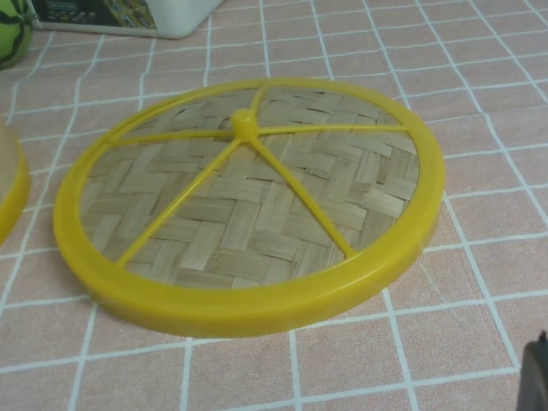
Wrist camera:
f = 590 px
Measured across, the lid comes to 21 cm.
